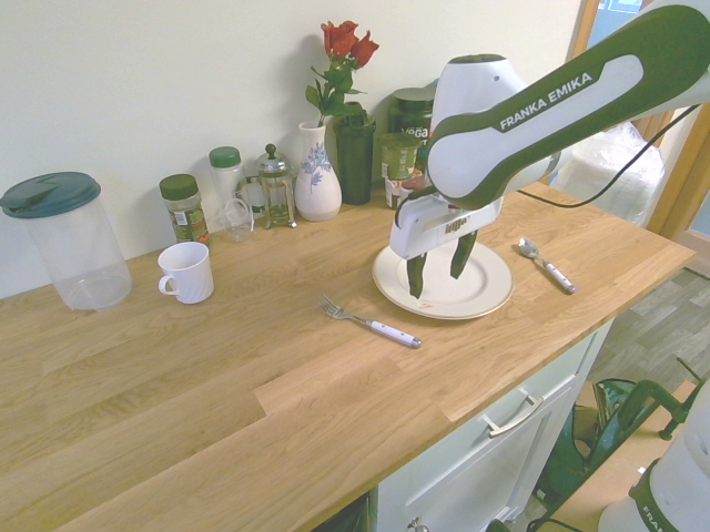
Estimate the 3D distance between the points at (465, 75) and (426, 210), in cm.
16.7
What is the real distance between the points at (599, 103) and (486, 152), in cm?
9.9
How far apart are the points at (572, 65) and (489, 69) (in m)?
0.159
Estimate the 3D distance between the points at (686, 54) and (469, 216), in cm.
36.0
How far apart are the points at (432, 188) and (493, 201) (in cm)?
15.5
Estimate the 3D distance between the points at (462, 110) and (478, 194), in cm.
13.6
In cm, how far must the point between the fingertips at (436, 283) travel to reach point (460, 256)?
5.9
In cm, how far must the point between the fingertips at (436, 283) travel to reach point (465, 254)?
6.6
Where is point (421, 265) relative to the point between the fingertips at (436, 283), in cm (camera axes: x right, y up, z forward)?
-3.6, 2.9, -7.2
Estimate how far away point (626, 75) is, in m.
0.317
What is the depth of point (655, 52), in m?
0.300
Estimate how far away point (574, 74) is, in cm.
33.9
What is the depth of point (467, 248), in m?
0.697
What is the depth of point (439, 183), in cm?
45.6
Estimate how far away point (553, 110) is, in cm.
35.8
